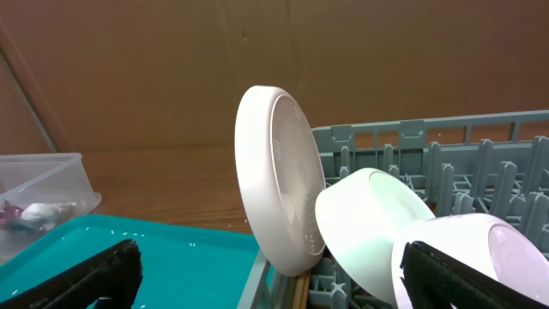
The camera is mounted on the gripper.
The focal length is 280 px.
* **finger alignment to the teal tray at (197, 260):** Left by 10 centimeters, down by 20 centimeters
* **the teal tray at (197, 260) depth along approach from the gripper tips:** 19 centimeters
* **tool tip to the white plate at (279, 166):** 12 centimeters
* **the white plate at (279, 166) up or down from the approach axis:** Down
